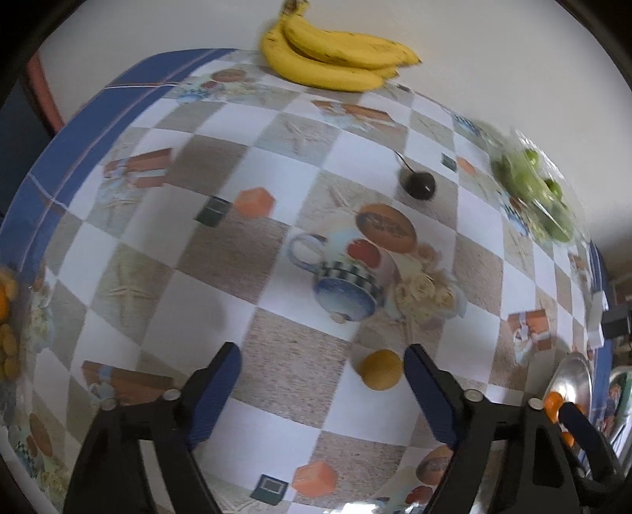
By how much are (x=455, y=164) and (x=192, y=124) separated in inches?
11.59

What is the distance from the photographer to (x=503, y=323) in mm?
178

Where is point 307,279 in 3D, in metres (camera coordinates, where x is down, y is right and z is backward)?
(0.001, -0.008, -0.163)

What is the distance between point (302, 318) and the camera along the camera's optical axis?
6.10 inches

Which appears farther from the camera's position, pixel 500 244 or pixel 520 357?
pixel 500 244

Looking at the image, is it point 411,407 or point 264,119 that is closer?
point 411,407

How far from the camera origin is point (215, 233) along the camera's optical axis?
0.162m

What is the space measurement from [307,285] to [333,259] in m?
0.027

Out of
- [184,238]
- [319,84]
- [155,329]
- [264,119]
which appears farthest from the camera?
[319,84]

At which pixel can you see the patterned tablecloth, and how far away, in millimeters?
(277,245), 166 millimeters

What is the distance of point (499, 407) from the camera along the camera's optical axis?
5.7 centimetres

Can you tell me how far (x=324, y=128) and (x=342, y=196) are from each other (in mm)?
88

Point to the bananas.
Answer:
[335, 55]

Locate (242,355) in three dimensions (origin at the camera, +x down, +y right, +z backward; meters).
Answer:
(0.049, -0.049, -0.142)

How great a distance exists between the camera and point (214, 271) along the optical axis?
0.507 feet

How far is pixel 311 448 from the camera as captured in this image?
13.0cm

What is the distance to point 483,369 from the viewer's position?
0.534 feet

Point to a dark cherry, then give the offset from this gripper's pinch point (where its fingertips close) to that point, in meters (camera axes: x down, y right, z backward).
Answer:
(418, 186), offset (-0.114, 0.085, -0.056)

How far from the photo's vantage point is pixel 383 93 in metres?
0.257

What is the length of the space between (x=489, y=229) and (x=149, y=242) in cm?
31.4

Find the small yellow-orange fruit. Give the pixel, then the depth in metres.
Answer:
[381,370], 0.135 metres
